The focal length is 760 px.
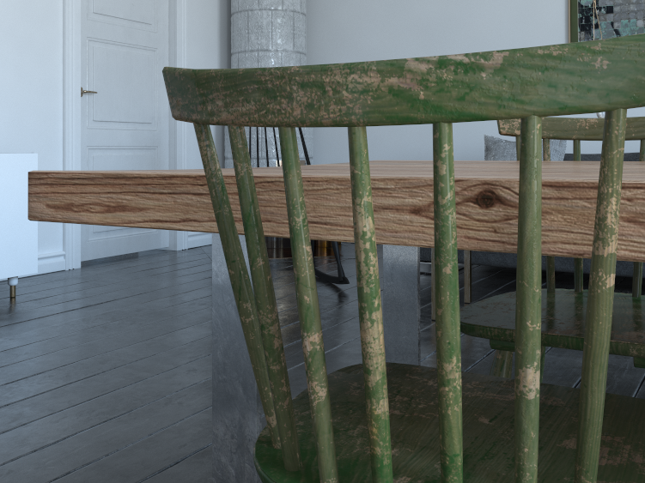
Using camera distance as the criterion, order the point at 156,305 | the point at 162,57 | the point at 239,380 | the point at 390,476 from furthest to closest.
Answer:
1. the point at 162,57
2. the point at 156,305
3. the point at 239,380
4. the point at 390,476

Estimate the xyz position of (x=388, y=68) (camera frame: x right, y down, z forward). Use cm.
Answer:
(5, -13, 55)

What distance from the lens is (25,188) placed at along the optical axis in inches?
148

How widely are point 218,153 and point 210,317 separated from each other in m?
2.81

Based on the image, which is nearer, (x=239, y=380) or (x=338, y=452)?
(x=338, y=452)

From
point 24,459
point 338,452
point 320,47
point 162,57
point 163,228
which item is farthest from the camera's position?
point 320,47

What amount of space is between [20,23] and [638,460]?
4.35 metres

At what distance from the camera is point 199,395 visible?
237 centimetres

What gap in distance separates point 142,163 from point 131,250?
62 centimetres

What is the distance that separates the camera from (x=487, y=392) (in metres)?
0.97

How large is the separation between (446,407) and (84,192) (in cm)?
51

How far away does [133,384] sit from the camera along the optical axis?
247cm

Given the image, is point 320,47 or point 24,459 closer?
point 24,459

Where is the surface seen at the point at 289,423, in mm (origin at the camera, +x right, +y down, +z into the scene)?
(-31, 167, 728)

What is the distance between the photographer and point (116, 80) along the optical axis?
5056 mm

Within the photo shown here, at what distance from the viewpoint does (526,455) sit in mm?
618

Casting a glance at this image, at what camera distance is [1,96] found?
423 cm

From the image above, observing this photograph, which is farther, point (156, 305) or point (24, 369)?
point (156, 305)

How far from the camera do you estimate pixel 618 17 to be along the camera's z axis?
4.92 m

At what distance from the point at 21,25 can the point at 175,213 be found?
401 cm

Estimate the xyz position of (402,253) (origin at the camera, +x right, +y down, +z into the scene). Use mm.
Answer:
(170, 24, 1634)

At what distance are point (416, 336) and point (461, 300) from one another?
2209mm

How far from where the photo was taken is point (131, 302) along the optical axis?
3755 millimetres
